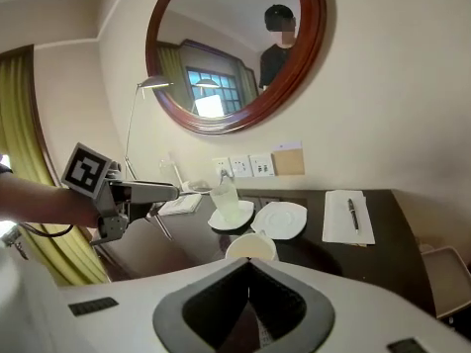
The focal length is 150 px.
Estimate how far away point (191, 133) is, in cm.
64.9
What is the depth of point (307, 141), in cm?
44.7
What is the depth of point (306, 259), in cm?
27.5
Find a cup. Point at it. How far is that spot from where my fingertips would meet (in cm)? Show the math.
Where the fingertips would meet: at (240, 250), depth ≈ 10.7 cm
Cup: at (248, 246), depth ≈ 25.1 cm
Forward = object depth − fingertip depth = 25.1 − 10.7 = 14.4 cm
Right of the fingertips ≈ 0.6 cm
Down from the fingertips ≈ 6.4 cm
Straight-line distance = √(forward² + right² + down²) = √(14.4² + 0.6² + 6.4²) = 15.8 cm
